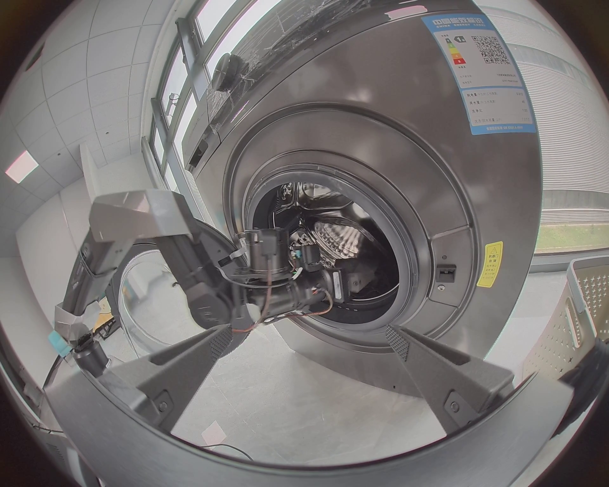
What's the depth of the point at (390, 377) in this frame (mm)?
It's roughly 314 mm from the lens.

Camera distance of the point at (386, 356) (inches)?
Looks like 11.1 in.

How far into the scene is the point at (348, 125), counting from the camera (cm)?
13.7 cm or so.

